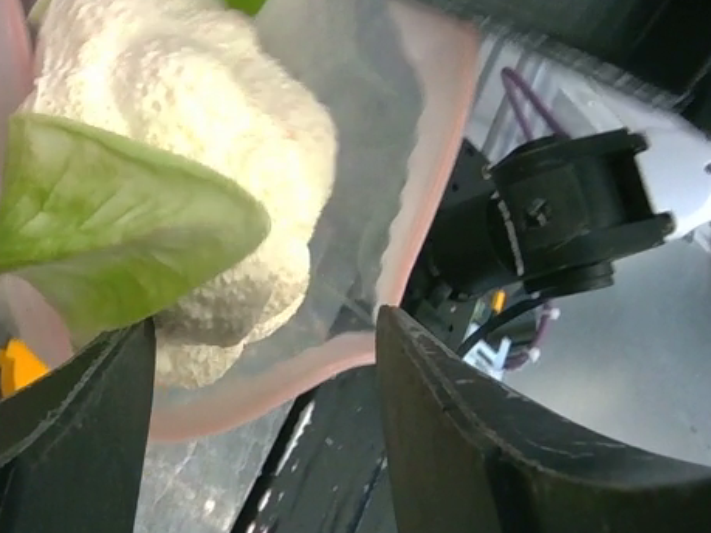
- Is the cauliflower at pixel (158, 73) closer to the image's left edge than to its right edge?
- Yes
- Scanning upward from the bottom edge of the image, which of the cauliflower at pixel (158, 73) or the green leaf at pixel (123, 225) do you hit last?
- The cauliflower
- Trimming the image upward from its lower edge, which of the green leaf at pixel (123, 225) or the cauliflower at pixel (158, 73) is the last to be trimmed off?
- The cauliflower
